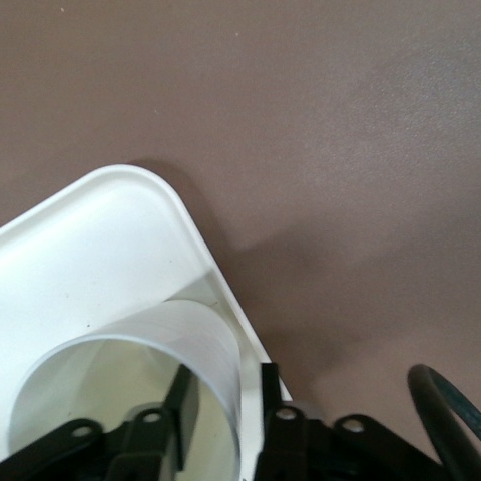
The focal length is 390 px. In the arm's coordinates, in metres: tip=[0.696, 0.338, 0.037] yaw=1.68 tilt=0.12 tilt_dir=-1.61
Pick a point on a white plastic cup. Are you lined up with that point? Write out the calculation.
White plastic cup: pixel (117, 368)
Where the gripper would land: (234, 365)
Error right in the image ≈ -0.058 m
Error up in the image ≈ -0.005 m
Image right, in the arm's axes = (cos(yaw), sin(yaw)) = (cos(1.68), sin(1.68)) = (-0.109, 0.994)
Image up, in the arm's axes = (-sin(yaw), cos(yaw)) = (-0.994, -0.109)
Move = error right × image right + error up × image up = -0.058 × (-0.109, 0.994) + (-0.005) × (-0.994, -0.109) = (0.011, -0.057) m
Goal = tip + move = (0.696, 0.338) + (0.011, -0.057) = (0.707, 0.281) m
Distance to move = √(0.011² + (-0.057)²) = 0.058 m
Lined up (within 0.02 m)? 0.058 ≥ 0.02, so no
